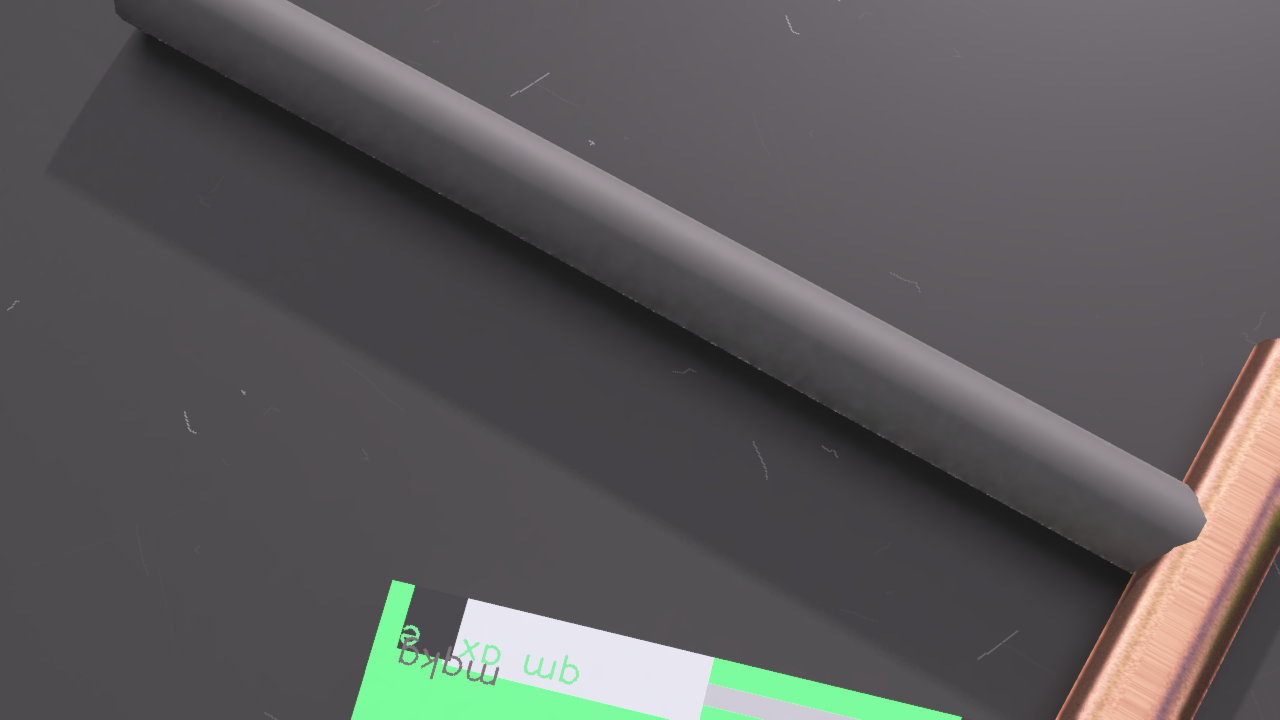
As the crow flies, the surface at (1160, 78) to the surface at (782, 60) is 10.0 cm.
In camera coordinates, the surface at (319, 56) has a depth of 56.1 cm.
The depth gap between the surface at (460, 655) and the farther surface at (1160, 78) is 7.8 cm.
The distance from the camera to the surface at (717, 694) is 50.9 cm.
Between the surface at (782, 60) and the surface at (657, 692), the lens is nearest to the surface at (657, 692).
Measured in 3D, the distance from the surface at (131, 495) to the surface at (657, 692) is 13.9 cm.
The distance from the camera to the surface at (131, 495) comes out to 54.3 cm.
